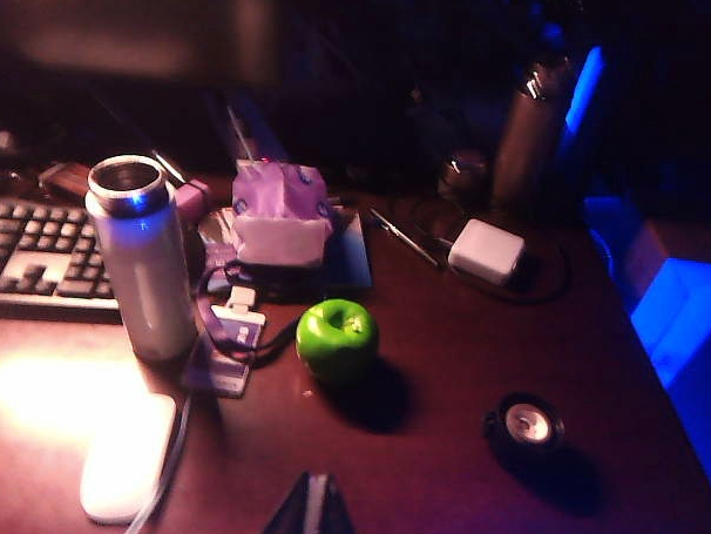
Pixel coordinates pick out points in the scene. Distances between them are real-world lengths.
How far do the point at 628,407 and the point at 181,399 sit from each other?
1.469 ft

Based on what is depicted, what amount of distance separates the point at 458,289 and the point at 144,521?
411mm

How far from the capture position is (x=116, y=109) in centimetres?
81.1

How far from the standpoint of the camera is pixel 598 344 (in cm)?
60.7

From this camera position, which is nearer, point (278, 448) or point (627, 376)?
point (278, 448)

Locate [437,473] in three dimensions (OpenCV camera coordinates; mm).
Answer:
(73, 185, 476)

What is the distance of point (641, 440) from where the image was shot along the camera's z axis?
1.696 ft

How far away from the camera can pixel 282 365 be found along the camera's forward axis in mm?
551

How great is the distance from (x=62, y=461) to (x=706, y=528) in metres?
0.56

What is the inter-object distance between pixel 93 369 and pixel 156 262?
152 mm

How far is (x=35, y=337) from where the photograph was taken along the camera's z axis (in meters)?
0.55

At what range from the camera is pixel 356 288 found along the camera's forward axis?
2.096 feet

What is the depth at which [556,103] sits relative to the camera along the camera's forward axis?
0.66 m

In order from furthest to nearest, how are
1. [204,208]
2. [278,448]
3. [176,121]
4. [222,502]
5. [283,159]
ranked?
[176,121]
[283,159]
[204,208]
[278,448]
[222,502]

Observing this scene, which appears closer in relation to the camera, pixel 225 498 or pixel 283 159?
pixel 225 498

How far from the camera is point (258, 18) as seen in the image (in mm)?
652

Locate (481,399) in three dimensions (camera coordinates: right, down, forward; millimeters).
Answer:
(128, 135, 537)

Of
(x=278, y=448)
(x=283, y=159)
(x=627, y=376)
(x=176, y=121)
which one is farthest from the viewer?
(x=176, y=121)

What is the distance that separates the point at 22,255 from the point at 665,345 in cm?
85.7

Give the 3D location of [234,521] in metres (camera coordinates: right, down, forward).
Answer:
(-0.098, 0.205, 0.433)

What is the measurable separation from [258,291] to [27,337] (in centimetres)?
23.4

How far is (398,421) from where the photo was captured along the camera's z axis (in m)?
0.51

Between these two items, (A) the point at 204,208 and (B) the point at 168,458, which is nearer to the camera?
(B) the point at 168,458
